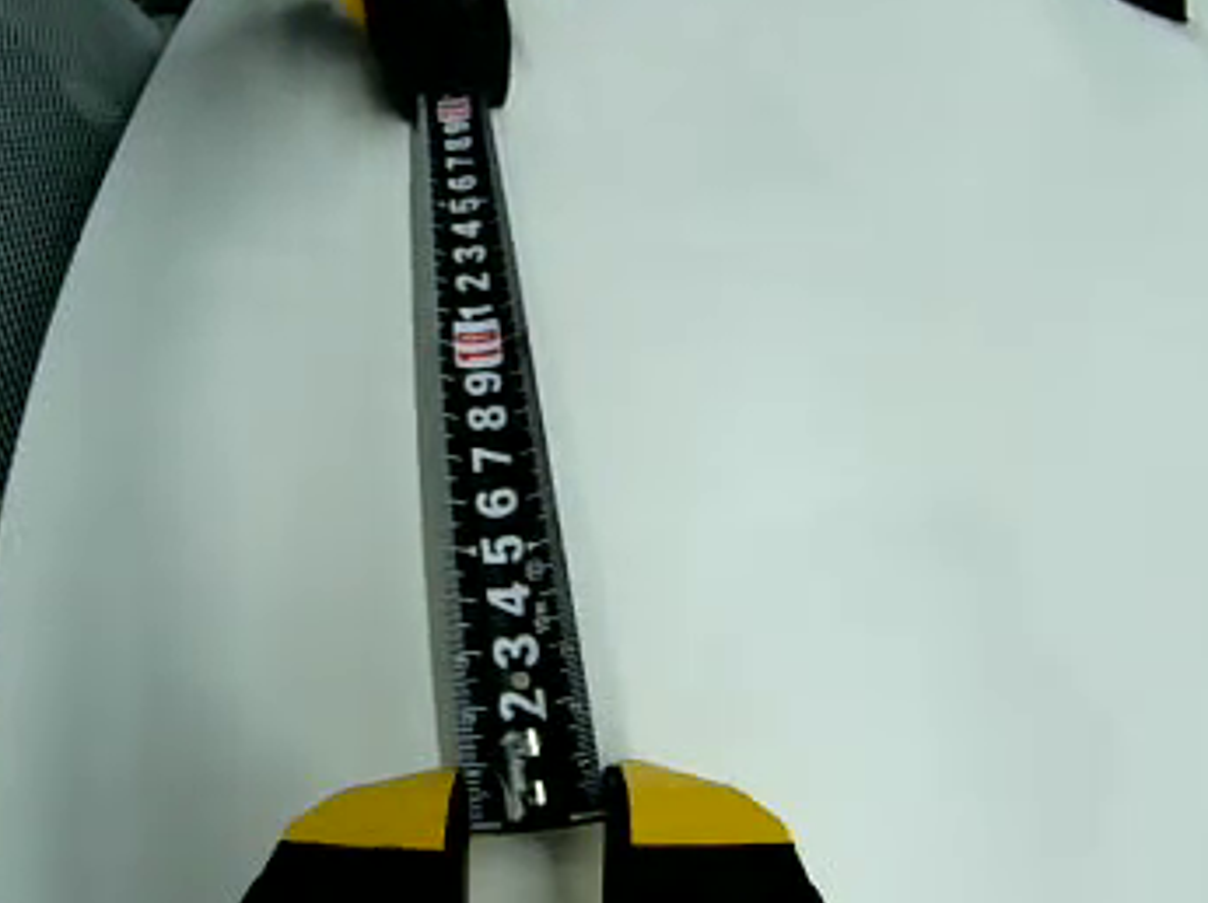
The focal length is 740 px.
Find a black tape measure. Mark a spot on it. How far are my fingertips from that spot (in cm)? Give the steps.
Where the fingertips would meet: at (559, 739), depth ≈ 12.5 cm
Black tape measure: at (523, 740), depth ≈ 11.7 cm
Ahead = object depth − fingertip depth = 11.7 − 12.5 = -0.8 cm
Right of the fingertips ≈ -0.6 cm
Down from the fingertips ≈ -0.4 cm
Distance = √(ahead² + right² + down²) = √((-0.8)² + (-0.6)² + (-0.4)²) = 1.1 cm
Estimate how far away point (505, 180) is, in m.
0.21
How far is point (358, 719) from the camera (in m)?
0.13
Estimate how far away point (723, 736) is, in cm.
12.9
